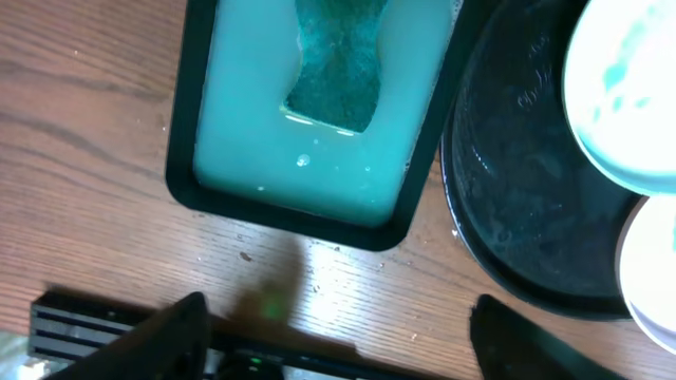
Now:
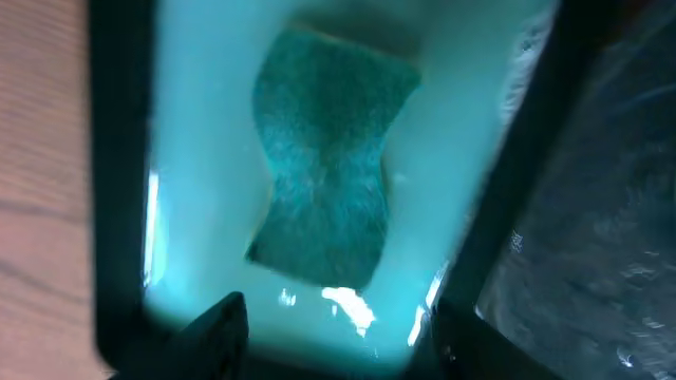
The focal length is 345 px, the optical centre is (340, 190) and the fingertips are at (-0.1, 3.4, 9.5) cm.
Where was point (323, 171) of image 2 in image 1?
[342, 34]
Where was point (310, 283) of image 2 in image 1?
[327, 124]
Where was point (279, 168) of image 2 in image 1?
[309, 39]
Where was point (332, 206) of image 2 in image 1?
[346, 62]
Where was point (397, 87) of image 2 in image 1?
out of view
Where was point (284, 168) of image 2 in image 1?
[313, 39]
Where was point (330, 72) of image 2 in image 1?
out of view
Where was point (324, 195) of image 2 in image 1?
[342, 52]
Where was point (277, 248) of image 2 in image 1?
[305, 97]
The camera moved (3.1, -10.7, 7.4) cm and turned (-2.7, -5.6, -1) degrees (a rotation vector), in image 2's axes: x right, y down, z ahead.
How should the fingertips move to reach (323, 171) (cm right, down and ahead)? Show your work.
In image 1: (342, 34)
Lens distortion: small
Corrected for the turn = (342, 34) rotated by (2.7, 5.6, 1) degrees = (379, 13)
Shift in y = 13 − 171 = -158 px
Pixels from centre = 13 − 190 = -177 px
Depth = (focal length × move down − pixels from centre × move ahead) ÷ shift = (345 × (-10.7) − (-177) × 7.4) ÷ (-158) = (-3691.5 − (-1309.8)) ÷ (-158) = -2381.7 ÷ (-158) = 15.1 cm
Right of the camera = (x − centre x) × depth ÷ focal length = (323 − 340) × 15.1 ÷ 345 = -0.7 cm
Down from the camera = (y − centre y) × depth ÷ focal length = (171 − 190) × 15.1 ÷ 345 = -0.8 cm
Offset = (right, down, depth) − fingertips = (-0.7, -0.8, 15.1) − (-0.1, 3.4, 9.5) = (-0.6, -4.2, 5.6) cm
Would the fingertips close on that exact spot? no
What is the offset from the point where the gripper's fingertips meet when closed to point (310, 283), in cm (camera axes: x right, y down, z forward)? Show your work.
In image 1: (327, 124)
Lens distortion: small
Corrected for the turn = (327, 124) rotated by (2.7, 5.6, 1) degrees = (362, 107)
Shift in y = 107 − 283 = -176 px
Pixels from centre = 107 − 190 = -83 px
Depth = (focal length × move down − pixels from centre × move ahead) ÷ shift = (345 × (-10.7) − (-83) × 7.4) ÷ (-176) = (-3691.5 − (-614.2)) ÷ (-176) = -3077.3 ÷ (-176) = 17.5 cm
Right of the camera = (x − centre x) × depth ÷ focal length = (310 − 340) × 17.5 ÷ 345 = -1.5 cm
Down from the camera = (y − centre y) × depth ÷ focal length = (283 − 190) × 17.5 ÷ 345 = 4.7 cm
Offset = (right, down, depth) − fingertips = (-1.5, 4.7, 17.5) − (-0.1, 3.4, 9.5) = (-1.4, 1.3, 8.0) cm
Would the fingertips close on that exact spot? no
